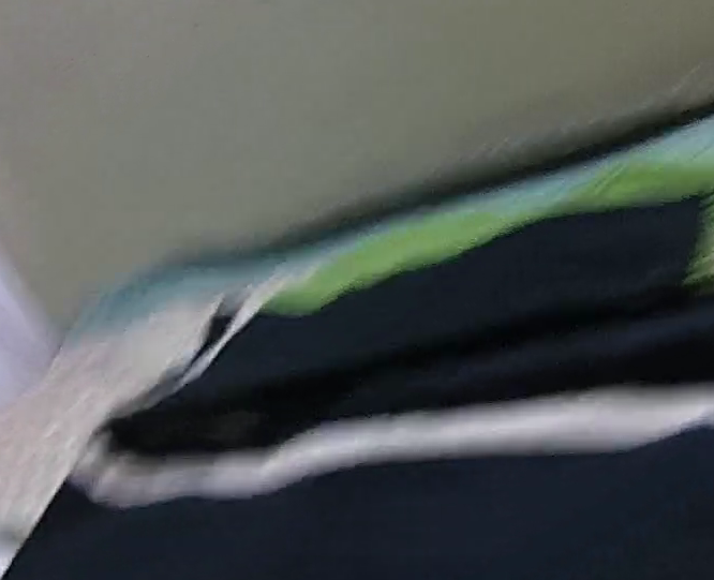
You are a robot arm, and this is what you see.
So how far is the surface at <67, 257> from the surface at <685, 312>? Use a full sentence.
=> The straight-line distance between the surface at <67, 257> and the surface at <685, 312> is 0.728 m.
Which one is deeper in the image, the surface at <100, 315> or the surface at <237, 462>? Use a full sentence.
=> Between the surface at <237, 462> and the surface at <100, 315>, the object deeper in the scene is the surface at <100, 315>.
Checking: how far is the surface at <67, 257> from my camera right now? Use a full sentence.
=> Seen from the camera, the surface at <67, 257> lies at a depth of 0.827 m.
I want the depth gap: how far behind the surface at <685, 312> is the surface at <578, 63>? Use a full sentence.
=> With the surface at <685, 312> set to zero depth, the surface at <578, 63> sits at 0.241 m.
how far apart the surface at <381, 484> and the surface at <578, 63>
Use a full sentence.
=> The distance of the surface at <381, 484> from the surface at <578, 63> is about 0.319 m.
